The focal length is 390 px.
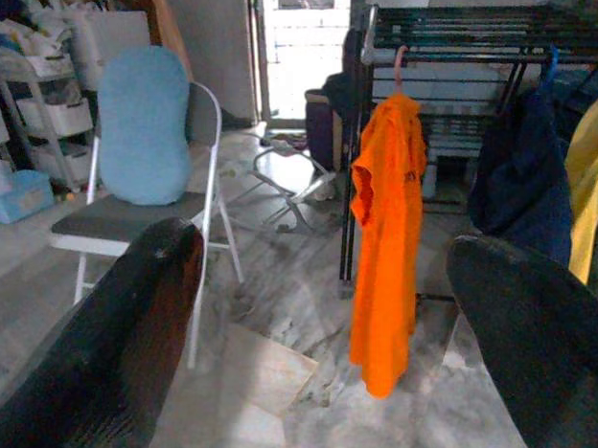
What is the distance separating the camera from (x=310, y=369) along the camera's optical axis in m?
1.081

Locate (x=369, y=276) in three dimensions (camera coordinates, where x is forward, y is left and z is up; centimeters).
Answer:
(81.4, -14.7, -10.8)

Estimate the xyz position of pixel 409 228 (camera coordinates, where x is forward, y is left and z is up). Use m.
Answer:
(0.759, -0.216, -0.008)

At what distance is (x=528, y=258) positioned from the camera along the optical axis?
0.077 metres

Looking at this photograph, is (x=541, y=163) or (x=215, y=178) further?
(x=215, y=178)

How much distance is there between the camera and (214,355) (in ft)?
3.678

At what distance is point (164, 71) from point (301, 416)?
95.8cm

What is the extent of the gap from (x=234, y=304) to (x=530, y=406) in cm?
128.3

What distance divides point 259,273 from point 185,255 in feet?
4.559

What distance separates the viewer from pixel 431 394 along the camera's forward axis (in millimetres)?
1009

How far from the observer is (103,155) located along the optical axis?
3.618ft

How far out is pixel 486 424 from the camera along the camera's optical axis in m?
0.939

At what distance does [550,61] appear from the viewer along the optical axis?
0.638 m

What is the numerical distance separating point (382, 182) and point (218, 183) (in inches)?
22.43

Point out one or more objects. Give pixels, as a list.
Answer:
- pink hanger (397, 70)

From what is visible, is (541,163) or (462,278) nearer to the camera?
(462,278)

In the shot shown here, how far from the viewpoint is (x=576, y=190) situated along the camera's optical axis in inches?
27.00
